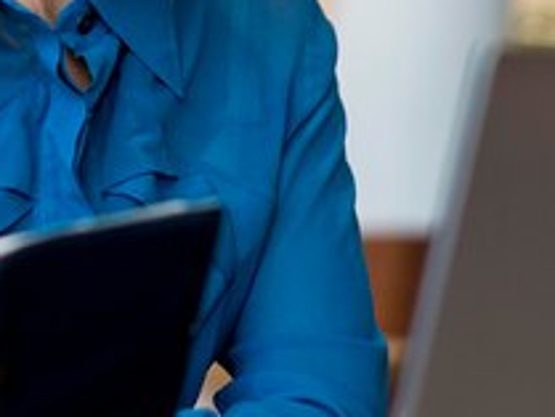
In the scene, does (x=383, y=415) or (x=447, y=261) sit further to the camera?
(x=383, y=415)

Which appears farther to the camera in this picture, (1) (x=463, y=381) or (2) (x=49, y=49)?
(2) (x=49, y=49)

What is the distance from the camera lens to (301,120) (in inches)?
63.3

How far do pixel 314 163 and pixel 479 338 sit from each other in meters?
0.66

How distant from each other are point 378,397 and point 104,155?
0.21m

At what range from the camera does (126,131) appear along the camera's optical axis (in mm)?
1507

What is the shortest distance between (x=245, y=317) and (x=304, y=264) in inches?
1.8

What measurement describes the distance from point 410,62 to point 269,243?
17.7ft

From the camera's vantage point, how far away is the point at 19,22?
1.48m

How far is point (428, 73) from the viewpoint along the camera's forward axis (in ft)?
22.6

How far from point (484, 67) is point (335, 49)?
810mm

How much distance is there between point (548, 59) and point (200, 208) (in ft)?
0.64

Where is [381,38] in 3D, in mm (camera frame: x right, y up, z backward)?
(273, 449, -6983)

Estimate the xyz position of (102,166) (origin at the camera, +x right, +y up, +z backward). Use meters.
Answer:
(-0.10, 0.02, -1.50)

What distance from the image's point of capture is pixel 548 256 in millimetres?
960

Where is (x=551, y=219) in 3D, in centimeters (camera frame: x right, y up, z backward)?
(10, 0, -95)

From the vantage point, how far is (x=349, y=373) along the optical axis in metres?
1.51

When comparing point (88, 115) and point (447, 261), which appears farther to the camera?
point (88, 115)

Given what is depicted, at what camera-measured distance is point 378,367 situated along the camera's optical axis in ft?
5.01

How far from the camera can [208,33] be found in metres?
1.60

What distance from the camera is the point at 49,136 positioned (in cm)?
147
